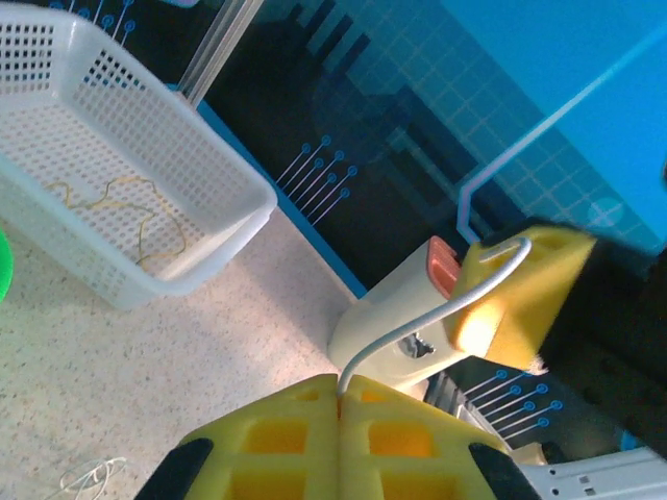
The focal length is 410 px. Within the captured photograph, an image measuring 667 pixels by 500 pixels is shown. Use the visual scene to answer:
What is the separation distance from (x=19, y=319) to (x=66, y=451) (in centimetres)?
12.2

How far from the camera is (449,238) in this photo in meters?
0.686

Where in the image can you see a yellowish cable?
(115, 202)

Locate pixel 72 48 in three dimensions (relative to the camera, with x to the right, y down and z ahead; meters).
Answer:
(-0.326, -0.251, 0.501)

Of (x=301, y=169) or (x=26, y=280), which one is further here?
(x=301, y=169)

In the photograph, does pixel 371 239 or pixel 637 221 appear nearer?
pixel 637 221

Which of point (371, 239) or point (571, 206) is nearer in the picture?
point (571, 206)

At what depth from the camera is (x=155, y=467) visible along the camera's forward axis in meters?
0.349

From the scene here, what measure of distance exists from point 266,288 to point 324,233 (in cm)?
23.4

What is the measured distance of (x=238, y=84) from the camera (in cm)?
77.5

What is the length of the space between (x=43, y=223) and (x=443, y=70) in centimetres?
55.9

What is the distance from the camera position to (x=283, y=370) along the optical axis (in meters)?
0.510

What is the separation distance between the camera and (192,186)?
21.74 inches

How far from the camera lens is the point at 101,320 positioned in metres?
0.396

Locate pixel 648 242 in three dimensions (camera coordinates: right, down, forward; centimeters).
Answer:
(44.7, -1.0, 56.9)

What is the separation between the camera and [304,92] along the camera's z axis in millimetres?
722

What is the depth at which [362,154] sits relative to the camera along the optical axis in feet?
2.331

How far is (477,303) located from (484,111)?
569mm
